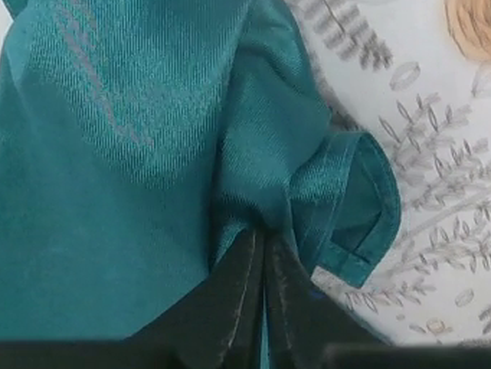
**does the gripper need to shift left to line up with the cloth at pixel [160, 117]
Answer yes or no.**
yes

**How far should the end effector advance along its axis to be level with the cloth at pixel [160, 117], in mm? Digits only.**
17

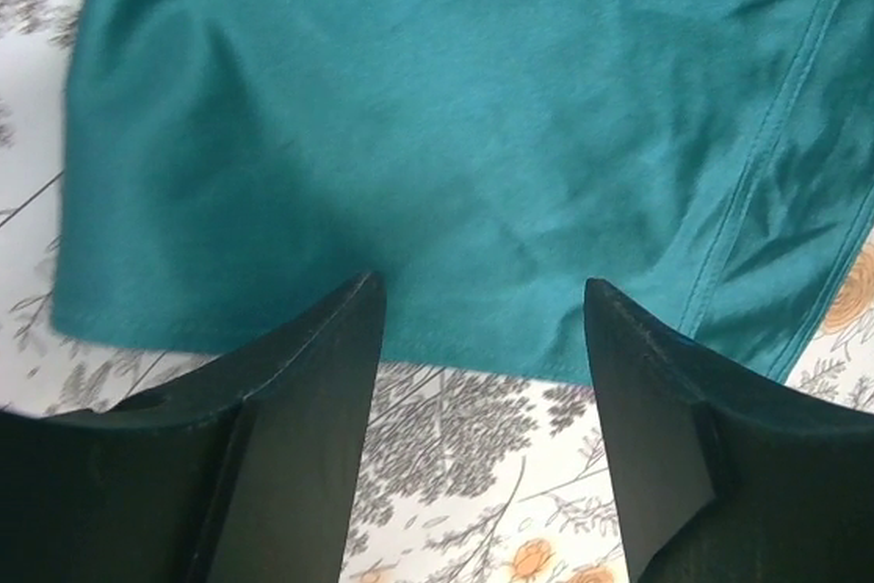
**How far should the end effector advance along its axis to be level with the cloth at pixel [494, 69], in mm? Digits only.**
65

